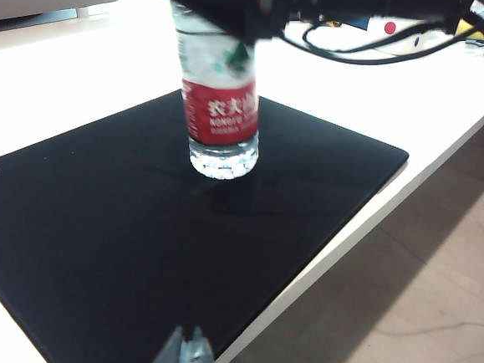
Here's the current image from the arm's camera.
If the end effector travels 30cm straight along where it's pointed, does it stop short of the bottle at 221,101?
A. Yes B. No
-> B.
